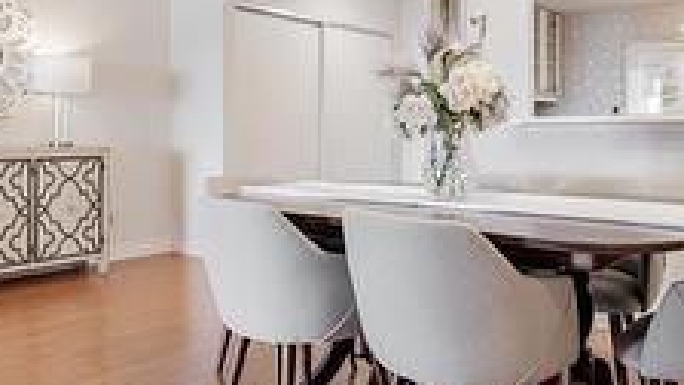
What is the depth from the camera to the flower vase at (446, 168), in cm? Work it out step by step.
Edges: (445, 132), (445, 197)
Physical size across the line of sight: about 22.5 cm
Size in the image = 197 - 132 = 65 px
Focal length: about 670 px
Distance from the camera = focal length * physical size / size in the image = 670 * 22.5 / 65 = 231.9 cm
